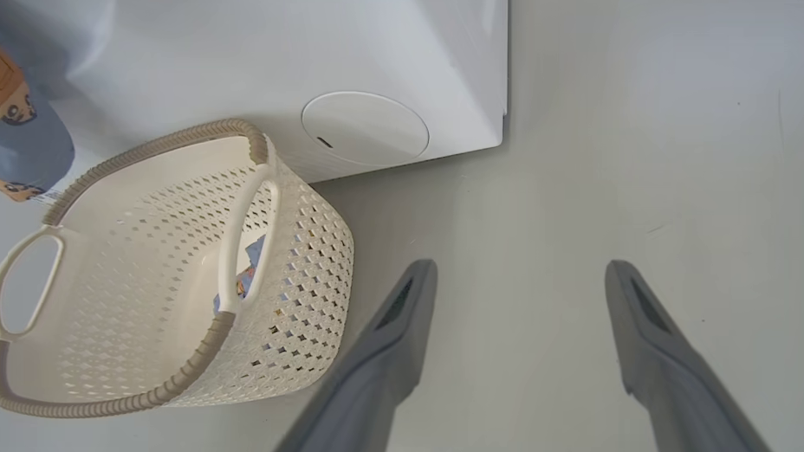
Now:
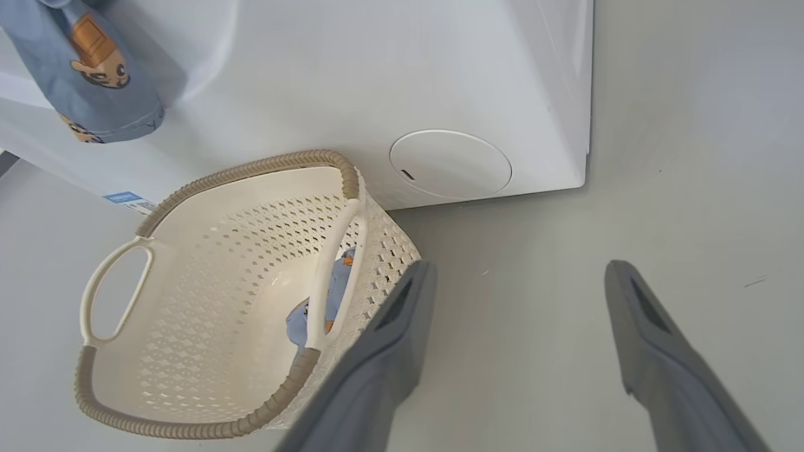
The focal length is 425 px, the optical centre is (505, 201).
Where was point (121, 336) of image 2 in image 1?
[36, 328]
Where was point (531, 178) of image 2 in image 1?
[449, 140]
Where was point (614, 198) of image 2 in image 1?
[532, 156]
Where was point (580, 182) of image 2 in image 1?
[497, 142]
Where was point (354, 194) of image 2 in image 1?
[262, 159]
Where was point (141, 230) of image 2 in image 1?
[48, 219]
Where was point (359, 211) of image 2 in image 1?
[269, 176]
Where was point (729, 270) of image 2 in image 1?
[635, 214]
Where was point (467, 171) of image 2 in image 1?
[385, 135]
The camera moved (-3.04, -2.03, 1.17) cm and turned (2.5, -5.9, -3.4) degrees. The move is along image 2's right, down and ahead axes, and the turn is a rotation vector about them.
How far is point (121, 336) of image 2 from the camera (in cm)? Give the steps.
Match in image 1: (36, 328)
Lens distortion: too large to triangulate
Depth: about 38.1 cm
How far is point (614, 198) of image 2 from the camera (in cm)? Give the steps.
Match in image 1: (532, 156)
Lens distortion: small
With the camera's turn undone = (532, 156) rotated by (-2.5, 5.9, 3.4) degrees = (578, 177)
Shift in x = 578 - 614 = -36 px
Pixels from centre = 578 - 505 = 73 px
Depth = (focal length * move right - pixels from centre * move ahead) / shift = (425 * (-3.04) - 73 * 1.17) / (-36) = (-1292 - 85.41) / (-36) = -1377.41 / (-36) = 38.3 cm
